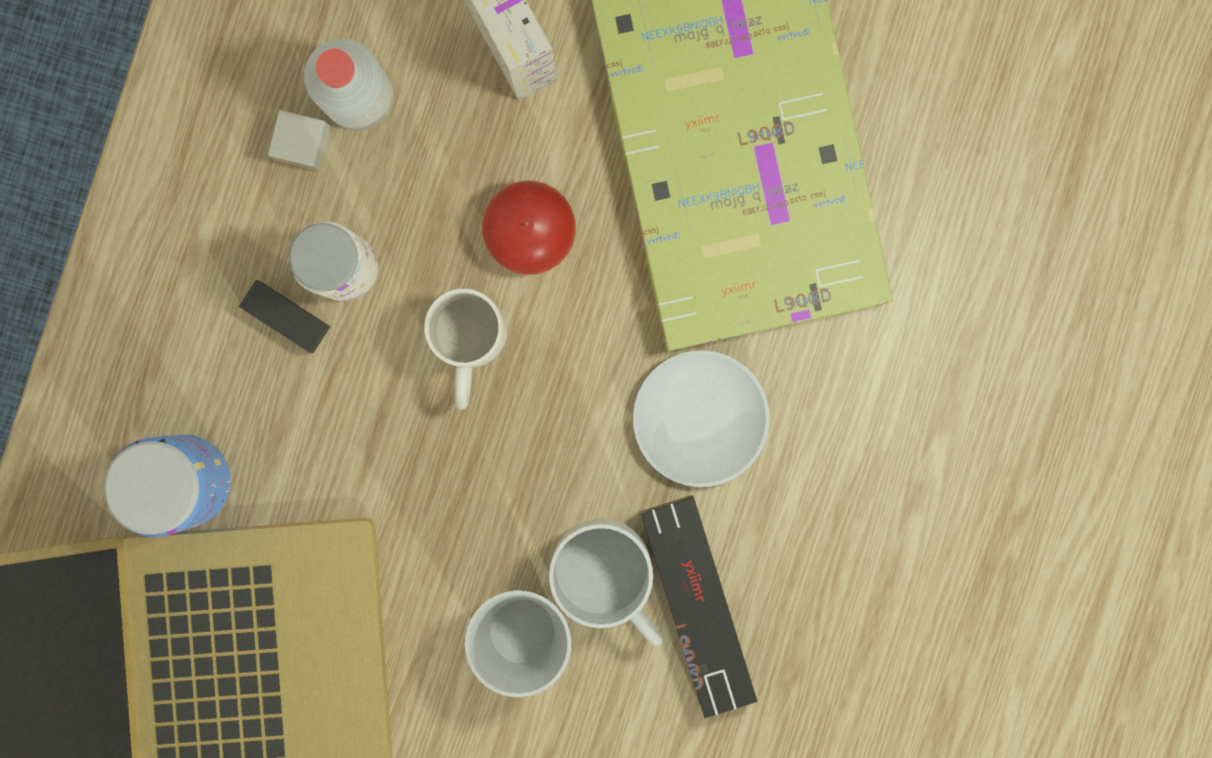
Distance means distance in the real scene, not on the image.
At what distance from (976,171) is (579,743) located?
61.2 cm

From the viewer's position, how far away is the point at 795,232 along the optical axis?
5.942ft

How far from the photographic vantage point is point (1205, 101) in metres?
1.87

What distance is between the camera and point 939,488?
1867 mm

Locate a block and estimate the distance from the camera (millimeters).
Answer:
[284, 316], 1842 millimeters

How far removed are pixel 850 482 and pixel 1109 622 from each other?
259 millimetres

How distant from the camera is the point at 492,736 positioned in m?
1.86

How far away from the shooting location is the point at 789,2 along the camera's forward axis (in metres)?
1.81

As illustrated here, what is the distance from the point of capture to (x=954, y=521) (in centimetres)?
186.7

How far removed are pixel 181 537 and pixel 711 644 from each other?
47.2 centimetres

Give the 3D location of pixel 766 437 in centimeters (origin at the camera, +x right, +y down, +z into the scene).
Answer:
(13.9, 5.1, 184.3)

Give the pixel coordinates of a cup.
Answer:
(518,643)

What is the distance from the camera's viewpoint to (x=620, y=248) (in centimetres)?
186.8

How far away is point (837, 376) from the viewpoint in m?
1.87

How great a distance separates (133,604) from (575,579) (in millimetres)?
387

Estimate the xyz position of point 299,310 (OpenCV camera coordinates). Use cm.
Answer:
(-26.6, -6.0, 184.2)
